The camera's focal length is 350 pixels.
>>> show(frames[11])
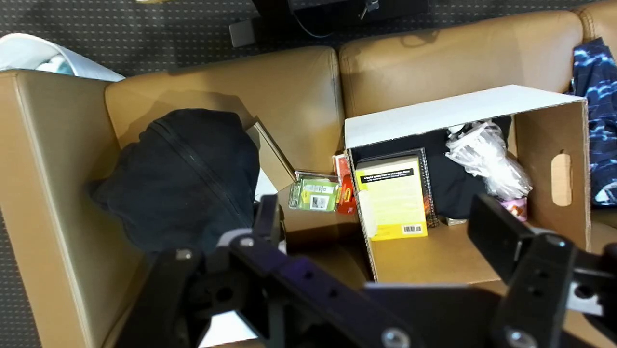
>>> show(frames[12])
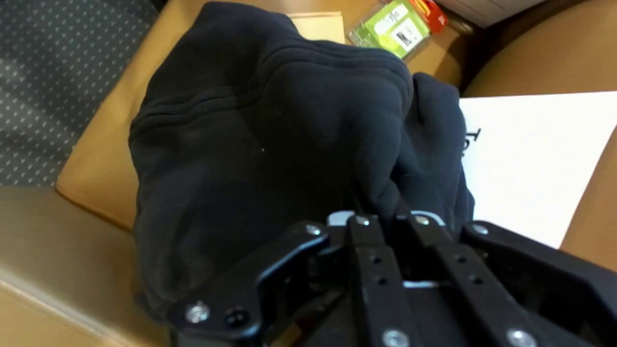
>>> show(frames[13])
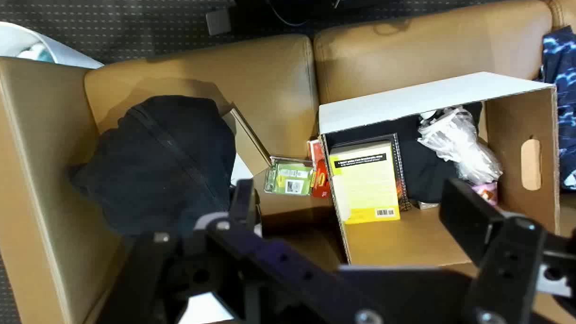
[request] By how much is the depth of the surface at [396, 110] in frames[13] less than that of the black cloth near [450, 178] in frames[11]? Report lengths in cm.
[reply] 17.7 cm
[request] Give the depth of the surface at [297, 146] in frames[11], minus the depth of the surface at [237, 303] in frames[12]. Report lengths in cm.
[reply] 77.7 cm
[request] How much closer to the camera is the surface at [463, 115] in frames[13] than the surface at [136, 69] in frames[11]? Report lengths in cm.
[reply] 35.5 cm
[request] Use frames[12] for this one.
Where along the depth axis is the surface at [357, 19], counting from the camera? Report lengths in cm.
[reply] 57.0 cm
